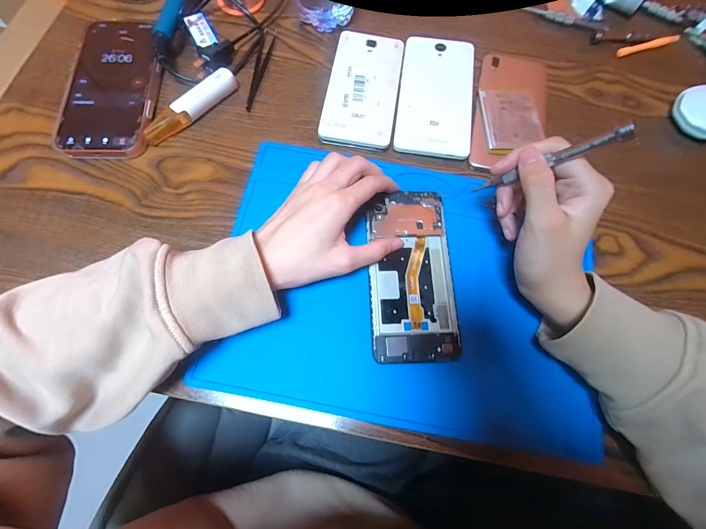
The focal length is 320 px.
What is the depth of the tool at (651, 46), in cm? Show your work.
Edges: (615, 54), (680, 36)
Real size across the view ≈ 8.0 cm
Size in pixels = √((680 − 615)² + (54 − 36)²) = 67 px
Distance = focal length × real size / size in pixels = 320 × 8.0 / 67 = 38.2 cm
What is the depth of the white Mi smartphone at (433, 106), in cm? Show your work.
Edges: (443, 39), (430, 156)
Real size across the view ≈ 12.4 cm
Size in pixels = √((443 − 430)² + (156 − 39)²) = 118 px
Distance = focal length × real size / size in pixels = 320 × 12.4 / 118 = 33.6 cm
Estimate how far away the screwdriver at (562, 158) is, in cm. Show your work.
Edges: (472, 190), (634, 130)
Real size across the view ≈ 11.9 cm
Size in pixels = √((634 − 472)² + (190 − 130)²) = 173 px
Distance = focal length × real size / size in pixels = 320 × 11.9 / 173 = 22.0 cm
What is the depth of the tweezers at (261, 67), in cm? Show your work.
Edges: (271, 40), (250, 111)
Real size across the view ≈ 8.0 cm
Size in pixels = √((271 − 250)² + (111 − 40)²) = 74 px
Distance = focal length × real size / size in pixels = 320 × 8.0 / 74 = 34.6 cm
